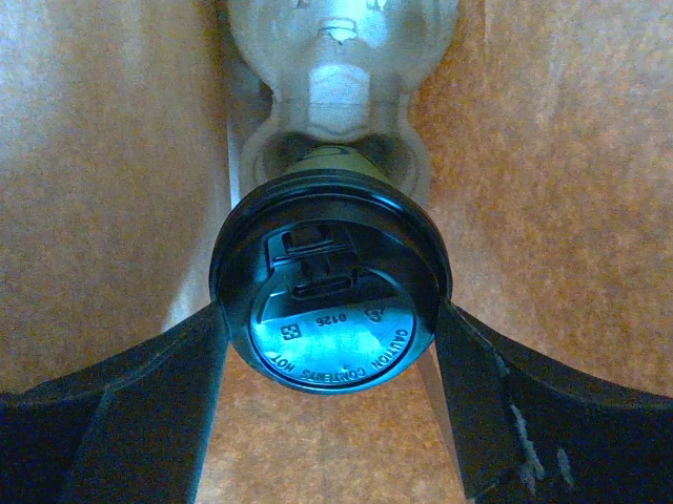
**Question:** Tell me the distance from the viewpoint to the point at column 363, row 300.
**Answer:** 116mm

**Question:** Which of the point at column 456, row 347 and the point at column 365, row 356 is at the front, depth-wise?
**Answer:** The point at column 456, row 347

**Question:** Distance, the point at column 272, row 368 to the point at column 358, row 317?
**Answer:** 30mm

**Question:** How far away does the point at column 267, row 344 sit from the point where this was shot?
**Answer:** 121mm

